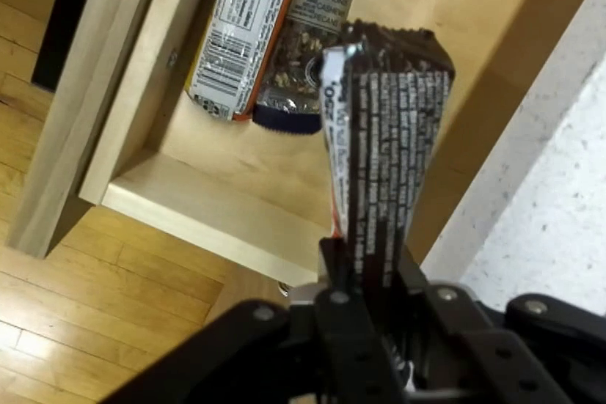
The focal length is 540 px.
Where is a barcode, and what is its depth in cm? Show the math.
Pixel: (226, 56)
Opposite edges: (213, 88), (233, 36)
Span in pixels = √((233 − 213)² + (88 − 36)²) = 56 px
Actual span ≈ 3.2 cm
Depth = focal length × actual span / span in pixels = 540 × 3.2 / 56 = 30.9 cm
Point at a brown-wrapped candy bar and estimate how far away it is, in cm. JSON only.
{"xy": [389, 74], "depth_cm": 12.1}
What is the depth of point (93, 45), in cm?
23.0
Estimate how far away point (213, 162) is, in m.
0.359
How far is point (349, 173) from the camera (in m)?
0.130
